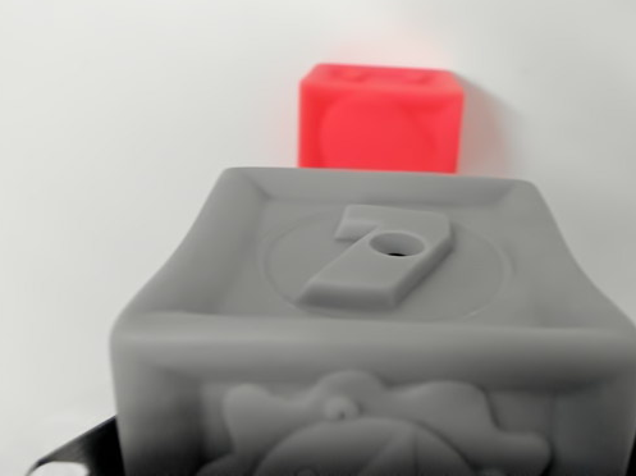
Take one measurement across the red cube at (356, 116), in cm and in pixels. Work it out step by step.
Physical size ~ 5.3 cm
Edge pixels: (299, 114), (459, 121)
Size in the image = sqrt((459 - 299)**2 + (121 - 114)**2) = 160 px
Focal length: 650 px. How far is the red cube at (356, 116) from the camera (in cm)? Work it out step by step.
Distance from the camera = focal length * physical size / size in the image = 650 * 5.3 / 160 = 21.5 cm
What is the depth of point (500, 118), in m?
0.264
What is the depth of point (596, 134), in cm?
26.6
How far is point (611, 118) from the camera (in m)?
0.264
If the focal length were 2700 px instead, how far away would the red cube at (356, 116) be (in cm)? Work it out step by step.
Distance from the camera = focal length * physical size / size in the image = 2700 * 5.3 / 160 = 89.4 cm
